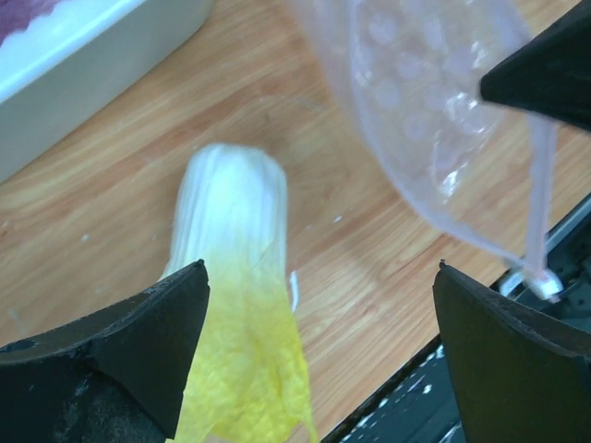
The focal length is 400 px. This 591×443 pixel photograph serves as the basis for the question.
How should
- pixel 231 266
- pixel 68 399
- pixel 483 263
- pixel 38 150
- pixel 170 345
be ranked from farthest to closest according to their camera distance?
pixel 483 263 > pixel 38 150 > pixel 231 266 > pixel 170 345 > pixel 68 399

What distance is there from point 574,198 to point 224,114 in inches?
14.25

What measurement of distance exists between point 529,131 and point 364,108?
0.598 ft

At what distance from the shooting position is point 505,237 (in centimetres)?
37.3

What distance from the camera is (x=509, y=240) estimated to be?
0.37 meters

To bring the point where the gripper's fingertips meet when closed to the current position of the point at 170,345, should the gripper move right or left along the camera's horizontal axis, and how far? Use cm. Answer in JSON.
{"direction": "left", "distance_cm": 4.5}

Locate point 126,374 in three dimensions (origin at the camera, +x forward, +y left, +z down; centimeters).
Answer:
(8.9, 3.7, 3.3)

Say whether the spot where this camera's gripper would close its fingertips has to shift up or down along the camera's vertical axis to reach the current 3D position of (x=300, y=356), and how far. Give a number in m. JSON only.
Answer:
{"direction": "down", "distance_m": 0.067}

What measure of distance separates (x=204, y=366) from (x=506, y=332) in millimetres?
161

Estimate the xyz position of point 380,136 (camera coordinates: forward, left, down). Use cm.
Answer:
(35.7, -7.8, -7.7)

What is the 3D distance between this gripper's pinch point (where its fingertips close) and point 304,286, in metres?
0.18

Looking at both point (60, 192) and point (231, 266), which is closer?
point (231, 266)

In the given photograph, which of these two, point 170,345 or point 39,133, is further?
point 39,133

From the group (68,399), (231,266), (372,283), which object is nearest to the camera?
(68,399)

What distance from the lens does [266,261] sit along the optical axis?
25.7 cm

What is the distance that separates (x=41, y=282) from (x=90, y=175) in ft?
0.27

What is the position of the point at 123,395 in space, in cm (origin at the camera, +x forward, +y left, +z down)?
(8.8, 3.7, 3.7)

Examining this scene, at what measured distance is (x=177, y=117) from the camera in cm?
32.4

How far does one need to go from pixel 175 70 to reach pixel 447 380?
0.35m

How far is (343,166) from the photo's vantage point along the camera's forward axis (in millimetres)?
348

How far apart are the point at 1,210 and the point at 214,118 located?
164 millimetres

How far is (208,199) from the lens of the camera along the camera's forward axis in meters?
0.25

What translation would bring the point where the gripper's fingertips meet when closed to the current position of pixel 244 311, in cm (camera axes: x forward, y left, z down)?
(8.4, 3.9, 3.3)

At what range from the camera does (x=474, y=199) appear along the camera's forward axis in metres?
0.37

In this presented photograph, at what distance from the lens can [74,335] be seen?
0.08m

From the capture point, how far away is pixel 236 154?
0.866ft

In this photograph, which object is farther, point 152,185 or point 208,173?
point 152,185
